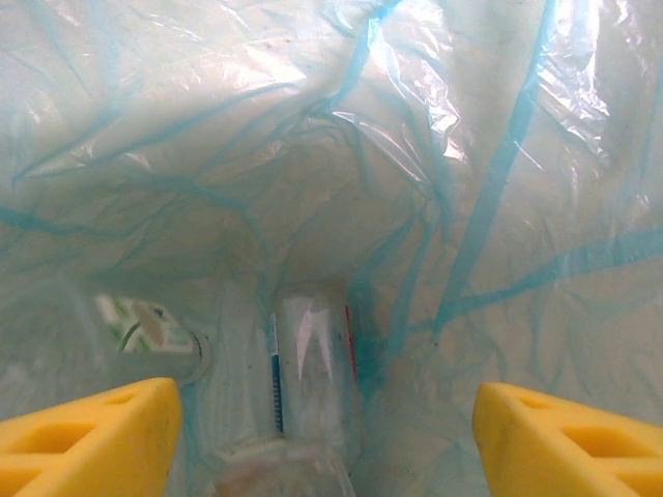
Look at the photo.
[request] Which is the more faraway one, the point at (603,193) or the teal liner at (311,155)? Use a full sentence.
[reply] From the camera's viewpoint, the farther of the point at (603,193) and the teal liner at (311,155) is the teal liner at (311,155).
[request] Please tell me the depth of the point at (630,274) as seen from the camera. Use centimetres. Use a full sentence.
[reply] The point at (630,274) sits 11.7 centimetres from the camera.
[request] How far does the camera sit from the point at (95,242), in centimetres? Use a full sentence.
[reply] From the viewpoint of this photo, the point at (95,242) is 20.6 centimetres away.
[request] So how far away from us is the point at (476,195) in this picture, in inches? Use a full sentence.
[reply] In camera coordinates, the point at (476,195) has a depth of 6.0 inches.
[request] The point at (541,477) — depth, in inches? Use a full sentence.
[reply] The range from the camera to the point at (541,477) is 2.6 inches.
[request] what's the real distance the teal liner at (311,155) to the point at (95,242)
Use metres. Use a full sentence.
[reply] The straight-line distance between the teal liner at (311,155) and the point at (95,242) is 0.119 metres.
